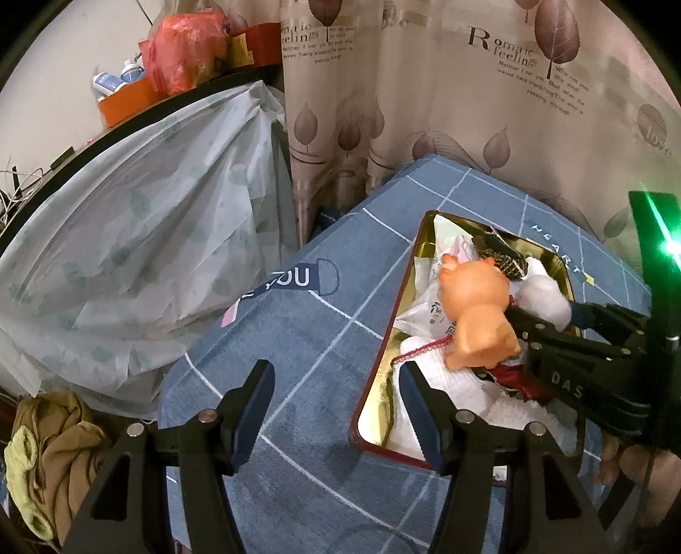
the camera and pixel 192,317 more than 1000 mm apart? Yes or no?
no
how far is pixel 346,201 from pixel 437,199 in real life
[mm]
386 mm
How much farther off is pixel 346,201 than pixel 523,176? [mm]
335 mm
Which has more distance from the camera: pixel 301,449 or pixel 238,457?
pixel 301,449
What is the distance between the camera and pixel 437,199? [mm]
347 mm
